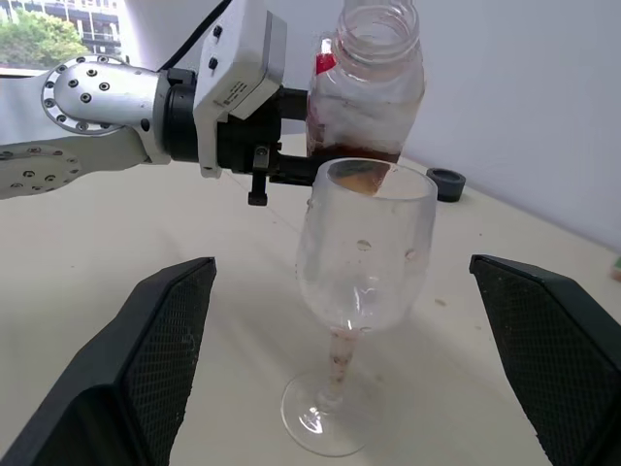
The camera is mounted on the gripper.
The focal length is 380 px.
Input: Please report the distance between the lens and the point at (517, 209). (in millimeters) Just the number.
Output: 648
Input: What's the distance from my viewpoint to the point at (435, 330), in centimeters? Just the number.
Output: 35.3
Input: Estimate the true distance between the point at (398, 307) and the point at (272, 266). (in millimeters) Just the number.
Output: 223
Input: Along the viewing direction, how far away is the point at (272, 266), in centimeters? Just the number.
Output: 40.7
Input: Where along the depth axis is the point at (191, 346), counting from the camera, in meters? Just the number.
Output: 0.083
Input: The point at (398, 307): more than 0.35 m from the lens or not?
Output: No.
